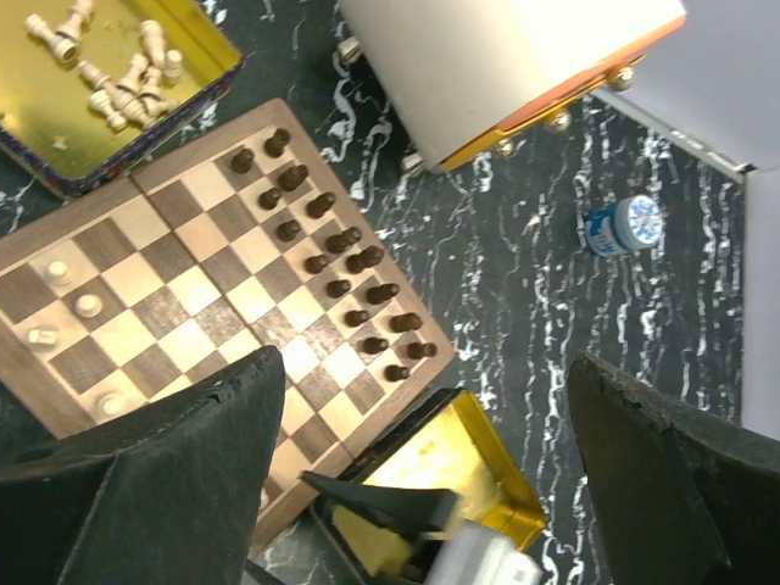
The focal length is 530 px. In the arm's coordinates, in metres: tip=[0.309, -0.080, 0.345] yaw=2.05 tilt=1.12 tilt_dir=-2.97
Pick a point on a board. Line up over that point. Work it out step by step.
Board: at (167, 244)
Where the gripper would land: (214, 373)
Error right in the image ≈ -0.045 m
Error up in the image ≈ 0.096 m
Image right, in the arm's axes = (cos(yaw), sin(yaw)) = (cos(2.05), sin(2.05)) = (-0.461, 0.887)
Image up, in the arm's axes = (-sin(yaw), cos(yaw)) = (-0.887, -0.461)
Move = error right × image right + error up × image up = -0.045 × (-0.461, 0.887) + 0.096 × (-0.887, -0.461) = (-0.064, -0.084) m
Goal = tip + move = (0.309, -0.080) + (-0.064, -0.084) = (0.245, -0.164) m
Length of the move = √((-0.064)² + (-0.084)²) = 0.106 m
Lined up to begin with (within 0.02 m)? 0.106 ≥ 0.02, so no
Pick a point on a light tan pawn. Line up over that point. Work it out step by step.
Light tan pawn: at (99, 102)
Where the gripper would land: (214, 373)
Error right in the image ≈ -0.098 m
Error up in the image ≈ 0.199 m
Image right, in the arm's axes = (cos(yaw), sin(yaw)) = (cos(2.05), sin(2.05)) = (-0.461, 0.887)
Image up, in the arm's axes = (-sin(yaw), cos(yaw)) = (-0.887, -0.461)
Move = error right × image right + error up × image up = -0.098 × (-0.461, 0.887) + 0.199 × (-0.887, -0.461) = (-0.131, -0.179) m
Goal = tip + move = (0.309, -0.080) + (-0.131, -0.179) = (0.178, -0.259) m
Length of the move = √((-0.131)² + (-0.179)²) = 0.222 m
Lined up to begin with (within 0.02 m)? 0.222 ≥ 0.02, so no
